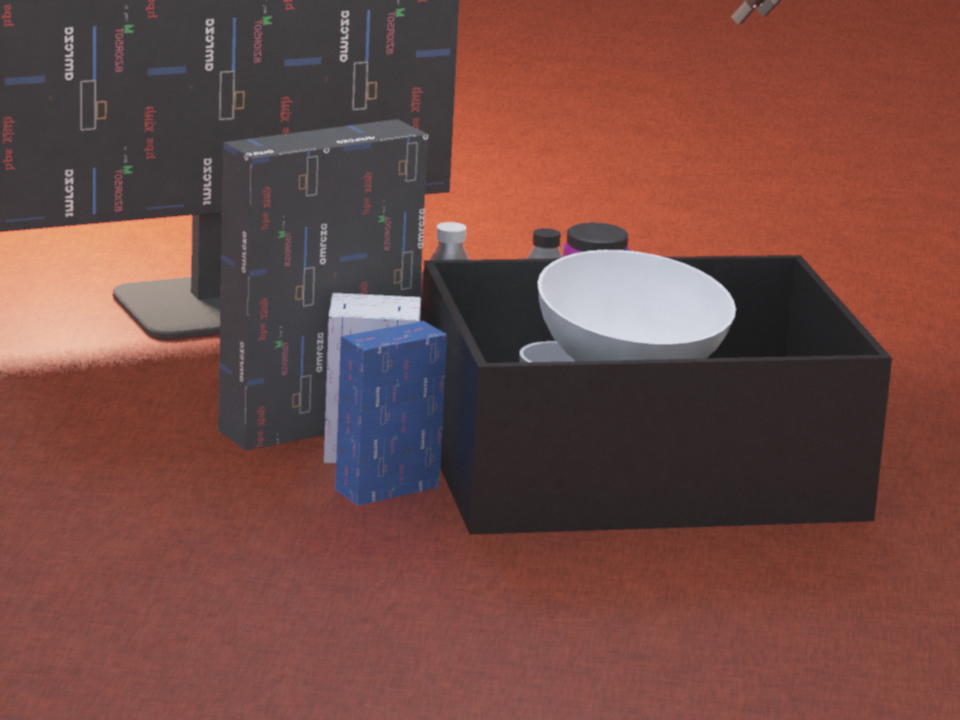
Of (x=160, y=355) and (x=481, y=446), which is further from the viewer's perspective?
(x=160, y=355)

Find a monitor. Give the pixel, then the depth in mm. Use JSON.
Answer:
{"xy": [189, 89], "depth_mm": 3112}

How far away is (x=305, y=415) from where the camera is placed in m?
2.867

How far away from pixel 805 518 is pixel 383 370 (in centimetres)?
43.3

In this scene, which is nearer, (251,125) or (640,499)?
(640,499)

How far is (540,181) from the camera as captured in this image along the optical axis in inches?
147.08

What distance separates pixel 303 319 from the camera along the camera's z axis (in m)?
2.827

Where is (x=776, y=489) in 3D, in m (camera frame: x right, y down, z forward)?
(0.284, 0.124, 2.724)

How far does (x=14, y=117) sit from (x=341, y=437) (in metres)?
0.581

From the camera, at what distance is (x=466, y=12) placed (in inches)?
179.81

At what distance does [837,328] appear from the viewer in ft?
9.277

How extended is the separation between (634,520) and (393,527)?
230 mm

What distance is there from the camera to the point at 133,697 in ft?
7.691

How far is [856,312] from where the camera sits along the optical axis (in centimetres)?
331.9

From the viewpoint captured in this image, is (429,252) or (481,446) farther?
(429,252)

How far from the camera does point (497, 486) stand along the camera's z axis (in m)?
2.667

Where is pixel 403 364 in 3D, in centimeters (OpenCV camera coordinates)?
(-7.3, 0.4, 270.4)

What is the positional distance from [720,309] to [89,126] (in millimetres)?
735
